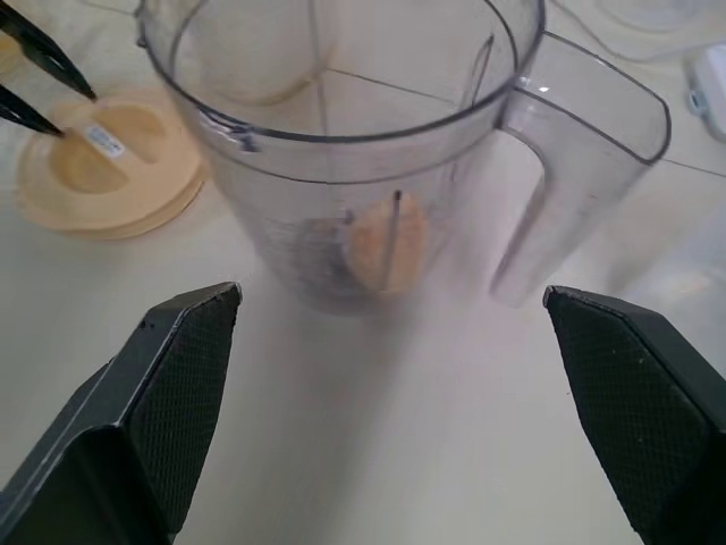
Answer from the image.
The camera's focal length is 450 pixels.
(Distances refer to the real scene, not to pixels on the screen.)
how far away is the spot at [618, 304] from the spot at [691, 86]
Approximately 40.1 centimeters

Estimate the extra distance from the camera to the spot at [102, 141] compared with the spot at [155, 474].
Approximately 25.3 centimeters

What is the direct line distance between the spot at [185, 450] and the spot at [102, 141]?
Approximately 31.3 centimeters

Which has more distance from the camera: the spot at [185, 450] or the spot at [162, 162]?
The spot at [162, 162]

Along the viewing direction, how far away is the spot at [151, 517]?
Approximately 6.2 centimeters

I'd like to know the distance between the spot at [162, 162] and the spot at [151, 517].
Approximately 29.2 centimeters

Which is closer to where the photo was taken from, the spot at [691, 86] or the spot at [618, 304]?
The spot at [618, 304]

